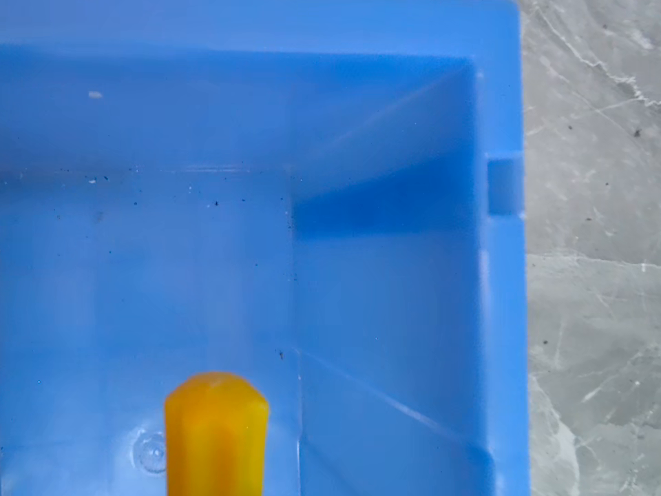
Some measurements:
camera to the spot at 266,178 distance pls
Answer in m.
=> In this image, the depth of the spot at 266,178 is roughly 0.206 m.
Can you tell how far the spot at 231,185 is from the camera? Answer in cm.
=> The distance between the lens and the spot at 231,185 is 20.0 cm.
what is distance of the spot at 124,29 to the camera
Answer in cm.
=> Along the camera's viewing axis, the spot at 124,29 is 8.4 cm out.
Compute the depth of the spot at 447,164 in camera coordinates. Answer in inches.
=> In camera coordinates, the spot at 447,164 has a depth of 5.0 in.
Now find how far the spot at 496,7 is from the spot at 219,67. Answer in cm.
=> The 3D distance between the spot at 219,67 and the spot at 496,7 comes to 6.4 cm.
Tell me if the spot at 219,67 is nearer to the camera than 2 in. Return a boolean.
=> false
